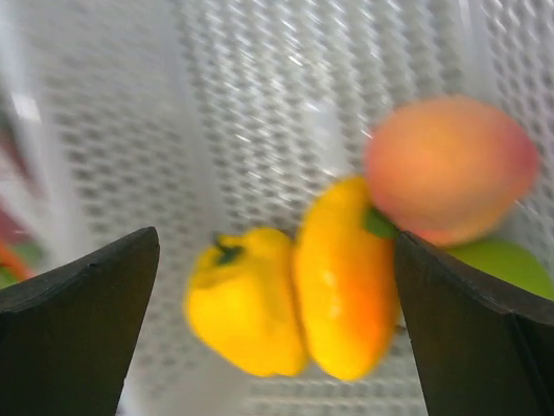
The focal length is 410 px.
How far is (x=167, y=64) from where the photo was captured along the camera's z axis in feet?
0.909

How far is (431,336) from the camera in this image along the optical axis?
110mm

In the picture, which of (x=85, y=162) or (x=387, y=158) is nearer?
(x=387, y=158)

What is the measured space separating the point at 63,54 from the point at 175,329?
170 mm

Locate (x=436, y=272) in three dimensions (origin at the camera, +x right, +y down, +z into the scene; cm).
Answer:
(4.1, 1.7, 10.5)

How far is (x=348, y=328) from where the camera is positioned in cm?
22.2

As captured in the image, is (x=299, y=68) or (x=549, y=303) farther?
(x=299, y=68)

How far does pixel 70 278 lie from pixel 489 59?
0.225 m

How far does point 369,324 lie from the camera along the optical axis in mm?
221

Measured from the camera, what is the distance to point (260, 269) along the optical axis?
232 millimetres

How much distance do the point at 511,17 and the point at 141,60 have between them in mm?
214

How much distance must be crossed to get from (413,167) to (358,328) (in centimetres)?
9.4

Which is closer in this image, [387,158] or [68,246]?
[387,158]

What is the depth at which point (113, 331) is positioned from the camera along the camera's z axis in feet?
0.385

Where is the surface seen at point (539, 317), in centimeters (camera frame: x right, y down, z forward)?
(4.7, 1.9, 7.2)

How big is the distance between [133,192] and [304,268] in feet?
0.354

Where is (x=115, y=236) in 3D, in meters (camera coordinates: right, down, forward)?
(-0.088, 0.016, 0.226)

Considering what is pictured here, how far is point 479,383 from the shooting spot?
83 millimetres

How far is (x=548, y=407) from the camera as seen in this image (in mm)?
63

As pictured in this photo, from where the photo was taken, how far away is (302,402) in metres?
0.259

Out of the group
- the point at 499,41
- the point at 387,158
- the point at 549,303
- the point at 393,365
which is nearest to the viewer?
the point at 549,303

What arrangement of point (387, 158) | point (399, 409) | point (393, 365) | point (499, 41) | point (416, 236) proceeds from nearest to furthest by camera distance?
point (416, 236) < point (387, 158) < point (499, 41) < point (399, 409) < point (393, 365)
